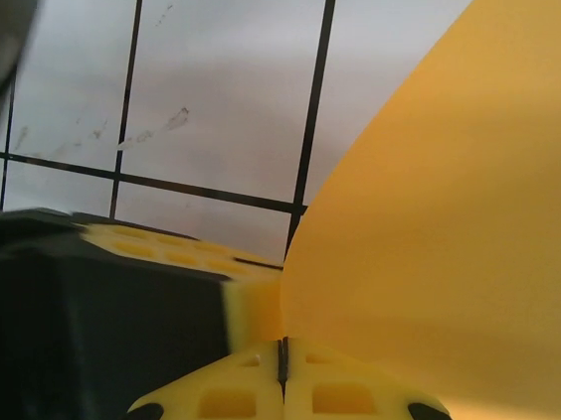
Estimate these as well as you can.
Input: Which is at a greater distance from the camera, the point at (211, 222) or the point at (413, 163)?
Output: point at (211, 222)
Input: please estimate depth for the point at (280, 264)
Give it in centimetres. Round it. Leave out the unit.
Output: 15
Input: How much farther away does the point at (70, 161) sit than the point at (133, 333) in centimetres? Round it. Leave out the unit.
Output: 13
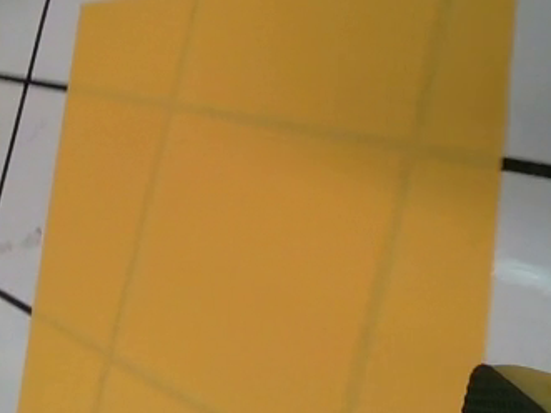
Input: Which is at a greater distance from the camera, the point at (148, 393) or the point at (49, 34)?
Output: point at (49, 34)
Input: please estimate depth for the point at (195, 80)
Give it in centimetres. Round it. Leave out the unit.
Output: 25
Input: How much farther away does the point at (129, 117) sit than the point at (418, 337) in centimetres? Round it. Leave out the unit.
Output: 7
